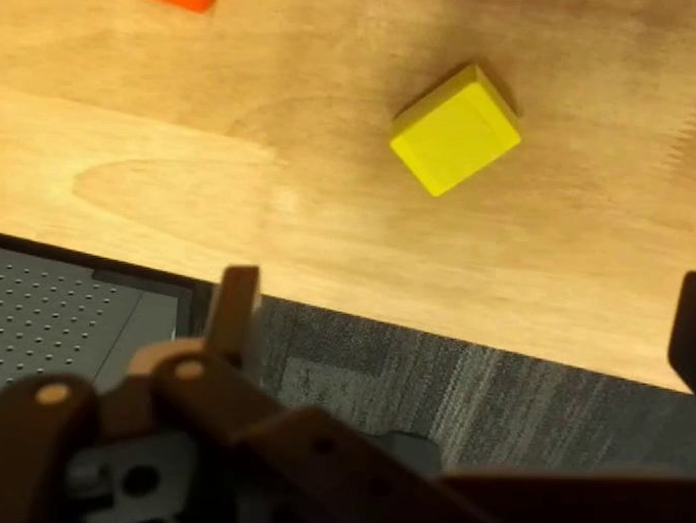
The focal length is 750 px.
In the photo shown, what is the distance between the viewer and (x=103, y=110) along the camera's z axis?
0.956 feet

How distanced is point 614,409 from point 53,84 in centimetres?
92.8

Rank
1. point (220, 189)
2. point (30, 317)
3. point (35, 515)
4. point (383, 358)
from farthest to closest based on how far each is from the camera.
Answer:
point (383, 358)
point (30, 317)
point (220, 189)
point (35, 515)

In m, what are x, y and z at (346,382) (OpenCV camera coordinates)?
(-0.003, 0.173, 1.079)

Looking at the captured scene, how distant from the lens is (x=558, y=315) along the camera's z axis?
0.321 meters

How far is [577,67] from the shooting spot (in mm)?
267

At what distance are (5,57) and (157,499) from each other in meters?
0.235

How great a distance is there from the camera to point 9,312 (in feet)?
2.928

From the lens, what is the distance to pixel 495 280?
1.033 ft

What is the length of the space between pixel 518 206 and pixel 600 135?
39 mm

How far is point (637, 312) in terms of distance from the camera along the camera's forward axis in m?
0.317

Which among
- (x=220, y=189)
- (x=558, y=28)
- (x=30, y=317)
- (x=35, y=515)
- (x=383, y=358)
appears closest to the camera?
(x=35, y=515)

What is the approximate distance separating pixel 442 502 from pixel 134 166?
0.822 ft

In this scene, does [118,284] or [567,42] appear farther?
[118,284]

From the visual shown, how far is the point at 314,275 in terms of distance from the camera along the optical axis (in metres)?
0.322

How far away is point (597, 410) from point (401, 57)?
881mm

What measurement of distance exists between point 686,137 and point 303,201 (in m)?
0.143

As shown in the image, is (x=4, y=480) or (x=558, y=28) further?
(x=558, y=28)

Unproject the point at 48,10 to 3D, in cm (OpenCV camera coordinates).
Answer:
(-11.2, -9.3, 27.3)

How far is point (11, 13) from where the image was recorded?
10.81 inches

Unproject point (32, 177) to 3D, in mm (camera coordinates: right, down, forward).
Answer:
(-134, -35, 310)

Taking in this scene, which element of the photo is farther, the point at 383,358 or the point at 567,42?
the point at 383,358

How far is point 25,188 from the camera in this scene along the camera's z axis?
0.313 m
